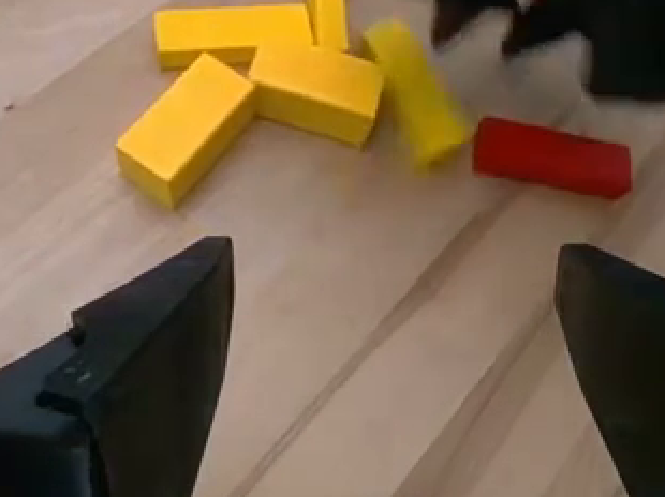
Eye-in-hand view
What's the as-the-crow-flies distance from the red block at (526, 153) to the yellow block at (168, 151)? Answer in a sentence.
The direct distance between the red block at (526, 153) and the yellow block at (168, 151) works out to 0.167 m.
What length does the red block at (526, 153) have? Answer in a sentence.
From one end to the other, the red block at (526, 153) is roughly 0.079 m.
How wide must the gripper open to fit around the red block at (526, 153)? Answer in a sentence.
Side to side, the width of the red block at (526, 153) is about 0.026 m.
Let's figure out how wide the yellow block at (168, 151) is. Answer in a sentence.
The true width of the yellow block at (168, 151) is 0.036 m.
